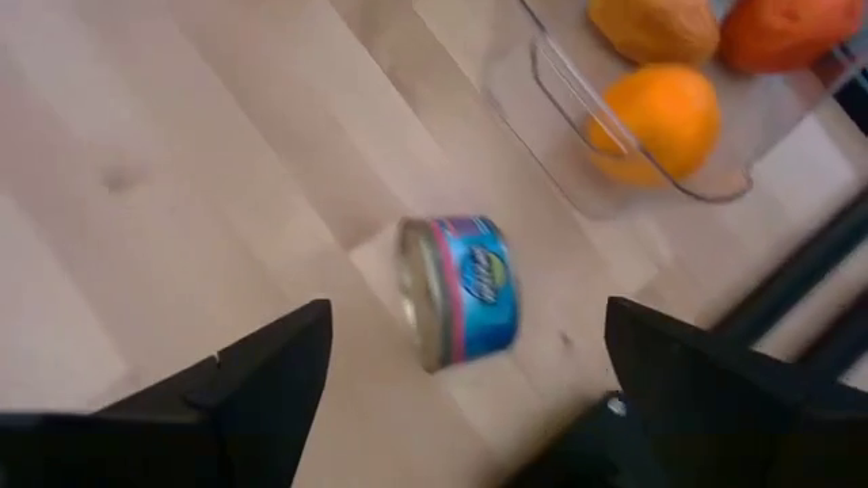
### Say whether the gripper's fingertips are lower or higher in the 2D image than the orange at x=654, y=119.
Lower.

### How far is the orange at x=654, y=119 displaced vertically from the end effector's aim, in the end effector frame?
1.2 inches up.

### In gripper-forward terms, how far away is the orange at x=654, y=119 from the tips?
6.9 inches.

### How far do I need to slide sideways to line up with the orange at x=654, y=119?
4.8 inches to the right.

